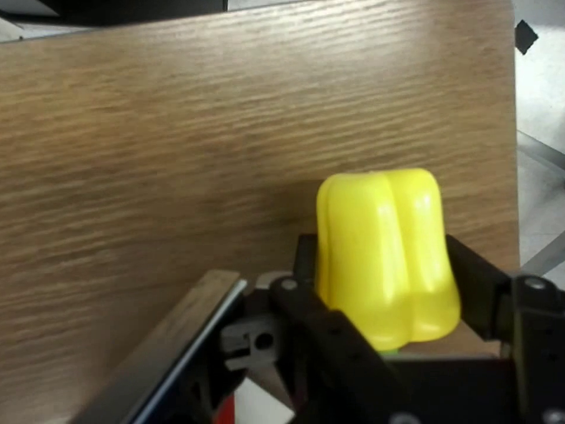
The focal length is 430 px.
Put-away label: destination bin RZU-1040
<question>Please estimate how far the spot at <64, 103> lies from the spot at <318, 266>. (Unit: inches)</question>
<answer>4.3</answer>
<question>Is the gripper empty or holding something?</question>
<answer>Holding something</answer>
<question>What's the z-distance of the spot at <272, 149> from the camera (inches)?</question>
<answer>7.0</answer>
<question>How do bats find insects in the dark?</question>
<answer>Many bats make high-pitched calls and listen for the echoes that bounce back from insects.</answer>
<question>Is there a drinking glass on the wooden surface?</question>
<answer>No, there isn't</answer>
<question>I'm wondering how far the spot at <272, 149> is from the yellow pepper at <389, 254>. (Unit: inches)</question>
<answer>2.7</answer>
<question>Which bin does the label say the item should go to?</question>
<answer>The label says it should go to bin RZU-1040.</answer>
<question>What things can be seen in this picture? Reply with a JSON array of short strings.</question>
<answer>["shiny yellow pepper-like object", "black gripper", "brown wood-grain surface", "pale floor"]</answer>
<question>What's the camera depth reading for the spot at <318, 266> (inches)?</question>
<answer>5.9</answer>
